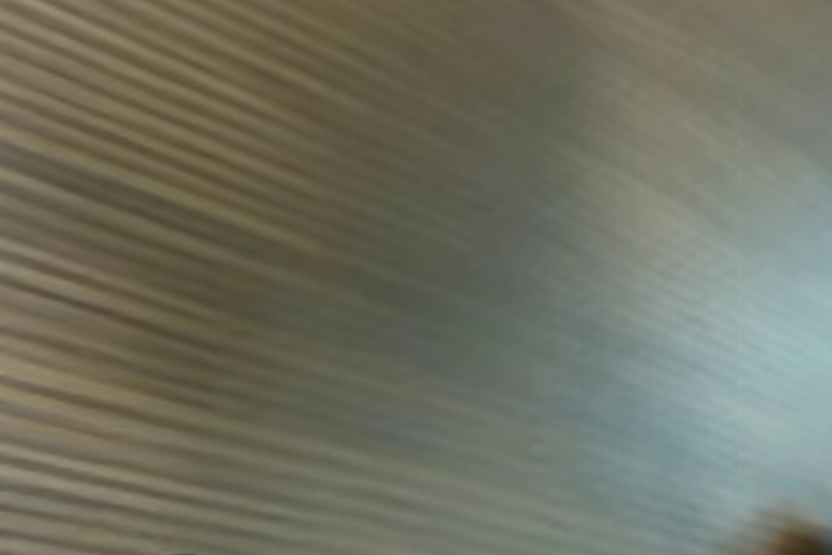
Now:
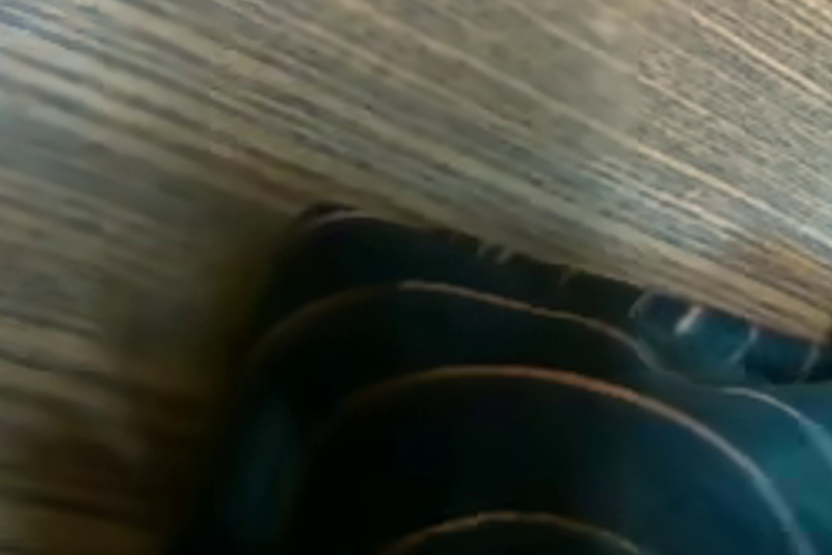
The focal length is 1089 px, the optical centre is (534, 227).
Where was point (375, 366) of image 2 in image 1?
moved
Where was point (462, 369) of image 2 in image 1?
moved
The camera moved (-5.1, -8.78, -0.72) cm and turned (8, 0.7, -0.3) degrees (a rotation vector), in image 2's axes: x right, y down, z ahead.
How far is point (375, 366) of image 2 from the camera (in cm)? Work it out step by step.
Same point in image 1: it moved, so can't triangulate
Depth ≈ 9.3 cm
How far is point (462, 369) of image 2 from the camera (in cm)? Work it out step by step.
Same point in image 1: it moved, so can't triangulate
Depth ≈ 9.4 cm
